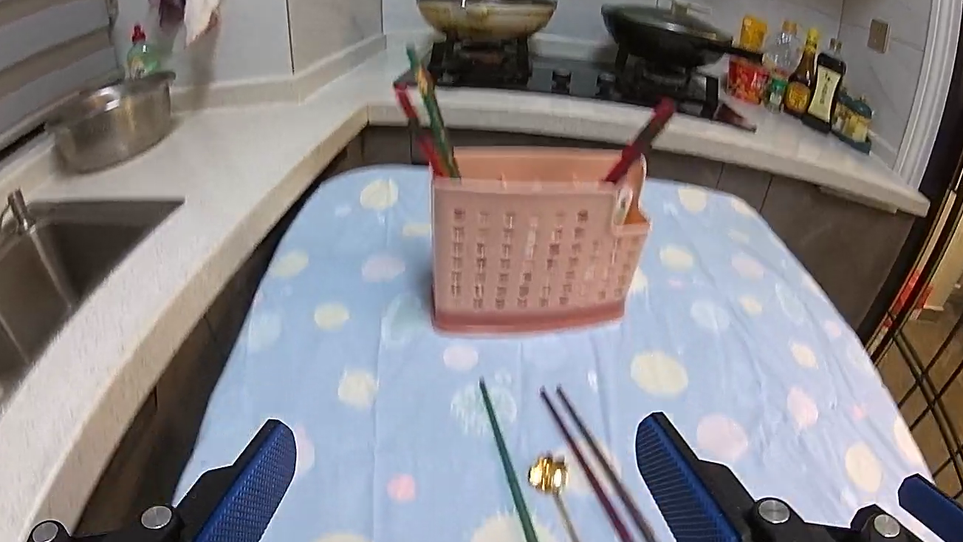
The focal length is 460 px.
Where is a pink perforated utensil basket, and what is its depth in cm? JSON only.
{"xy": [536, 245], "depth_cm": 34.8}
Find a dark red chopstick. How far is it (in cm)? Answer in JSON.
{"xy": [664, 112], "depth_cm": 28.5}
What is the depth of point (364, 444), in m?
0.31
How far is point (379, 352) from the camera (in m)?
0.38
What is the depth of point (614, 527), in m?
0.26
